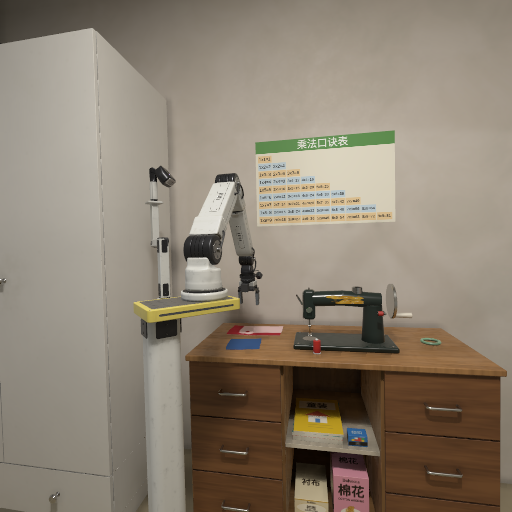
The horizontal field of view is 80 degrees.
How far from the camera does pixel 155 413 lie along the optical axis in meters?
0.781

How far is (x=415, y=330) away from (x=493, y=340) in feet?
1.239

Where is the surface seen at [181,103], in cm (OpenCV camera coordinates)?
(-41.7, -85.3, 169.9)

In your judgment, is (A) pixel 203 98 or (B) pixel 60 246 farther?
(A) pixel 203 98

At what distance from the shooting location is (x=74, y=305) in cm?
119.0

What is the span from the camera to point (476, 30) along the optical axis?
1.420 meters

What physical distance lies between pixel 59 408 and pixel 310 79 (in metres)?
1.893

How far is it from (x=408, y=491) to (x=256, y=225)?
4.140 ft

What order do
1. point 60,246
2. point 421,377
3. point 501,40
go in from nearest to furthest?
point 421,377 → point 60,246 → point 501,40

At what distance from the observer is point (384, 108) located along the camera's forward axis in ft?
4.939

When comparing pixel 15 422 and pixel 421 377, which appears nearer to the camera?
pixel 421 377

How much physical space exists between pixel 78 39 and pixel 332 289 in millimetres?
1522

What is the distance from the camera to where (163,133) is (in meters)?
1.664

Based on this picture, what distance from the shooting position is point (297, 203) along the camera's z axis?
159.8 cm

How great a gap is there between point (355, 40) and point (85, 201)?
58.50 inches

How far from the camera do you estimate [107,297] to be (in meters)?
1.190

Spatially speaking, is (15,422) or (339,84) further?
(339,84)

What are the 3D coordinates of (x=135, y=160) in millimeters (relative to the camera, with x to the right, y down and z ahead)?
(-553, -439, 1395)

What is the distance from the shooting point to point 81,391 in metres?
1.198

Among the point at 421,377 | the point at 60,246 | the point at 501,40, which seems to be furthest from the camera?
the point at 501,40

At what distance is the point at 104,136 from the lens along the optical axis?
1189mm

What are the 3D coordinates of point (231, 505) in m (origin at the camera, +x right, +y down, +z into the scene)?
(-0.095, 0.968, 1.179)

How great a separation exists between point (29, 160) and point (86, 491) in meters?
1.335
